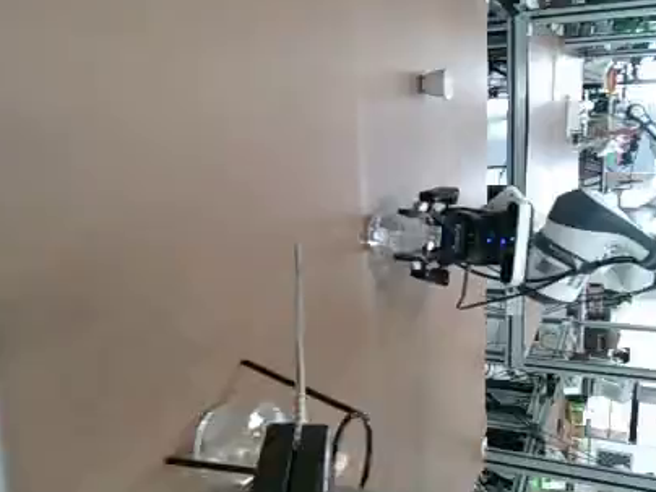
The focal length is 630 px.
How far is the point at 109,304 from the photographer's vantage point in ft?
1.362

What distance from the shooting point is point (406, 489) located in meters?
1.039

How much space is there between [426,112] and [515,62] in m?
1.159

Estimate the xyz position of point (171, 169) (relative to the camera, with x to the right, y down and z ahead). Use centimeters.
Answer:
(-11.5, -5.6, 46.6)

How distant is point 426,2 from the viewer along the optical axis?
40.14 inches

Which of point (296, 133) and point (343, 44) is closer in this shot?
point (296, 133)

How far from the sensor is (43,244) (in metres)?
0.365

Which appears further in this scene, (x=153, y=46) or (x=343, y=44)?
(x=343, y=44)

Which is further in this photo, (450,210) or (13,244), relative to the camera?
(450,210)

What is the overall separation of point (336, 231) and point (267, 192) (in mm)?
165

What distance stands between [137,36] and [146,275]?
16.4 centimetres

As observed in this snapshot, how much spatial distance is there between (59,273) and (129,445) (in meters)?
0.138

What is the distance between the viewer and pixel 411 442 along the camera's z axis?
1.056 m

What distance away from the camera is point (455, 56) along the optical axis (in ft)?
3.933

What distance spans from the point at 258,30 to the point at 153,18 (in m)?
0.145

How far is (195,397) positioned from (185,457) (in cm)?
4.7

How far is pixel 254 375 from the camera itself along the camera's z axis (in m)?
0.585

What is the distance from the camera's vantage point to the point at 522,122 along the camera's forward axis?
2.064 metres

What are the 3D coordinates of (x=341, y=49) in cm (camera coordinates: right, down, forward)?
(1.6, -22.8, 73.1)

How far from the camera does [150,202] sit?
1.467ft

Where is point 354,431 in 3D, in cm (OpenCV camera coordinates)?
(3.5, 24.3, 82.4)

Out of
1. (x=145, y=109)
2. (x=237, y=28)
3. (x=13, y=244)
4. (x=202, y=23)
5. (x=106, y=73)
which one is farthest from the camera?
(x=237, y=28)

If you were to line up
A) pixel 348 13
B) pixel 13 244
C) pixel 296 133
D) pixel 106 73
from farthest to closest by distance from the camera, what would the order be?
1. pixel 348 13
2. pixel 296 133
3. pixel 106 73
4. pixel 13 244
